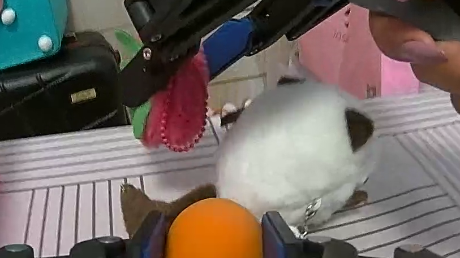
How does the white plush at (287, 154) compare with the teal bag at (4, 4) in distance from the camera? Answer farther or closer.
closer
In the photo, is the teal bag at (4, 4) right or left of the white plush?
left
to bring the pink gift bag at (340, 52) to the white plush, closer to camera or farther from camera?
closer
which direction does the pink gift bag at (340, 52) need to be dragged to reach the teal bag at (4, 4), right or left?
left
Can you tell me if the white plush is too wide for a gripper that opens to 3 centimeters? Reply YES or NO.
YES
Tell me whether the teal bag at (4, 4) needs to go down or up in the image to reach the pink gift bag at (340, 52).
down
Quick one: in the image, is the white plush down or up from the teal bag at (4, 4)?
down
